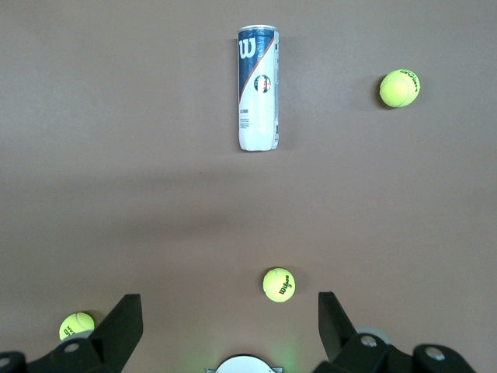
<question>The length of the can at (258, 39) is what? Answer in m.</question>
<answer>It comes to about 0.208 metres.</answer>
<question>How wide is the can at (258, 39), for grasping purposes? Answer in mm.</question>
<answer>I'd put it at 68 millimetres.</answer>
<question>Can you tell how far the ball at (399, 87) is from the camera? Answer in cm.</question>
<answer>The depth is 52.8 centimetres.</answer>
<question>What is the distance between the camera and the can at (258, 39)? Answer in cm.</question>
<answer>Somewhere near 50.0 centimetres.</answer>
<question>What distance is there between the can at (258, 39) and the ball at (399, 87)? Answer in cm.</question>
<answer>~26.2 centimetres</answer>
